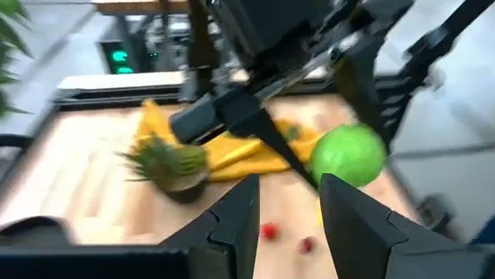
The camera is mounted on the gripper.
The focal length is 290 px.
Question: Is the small spiky potted plant near (168, 162) less than 33 in away from the gripper tips or not?
a. Yes b. No
Answer: a

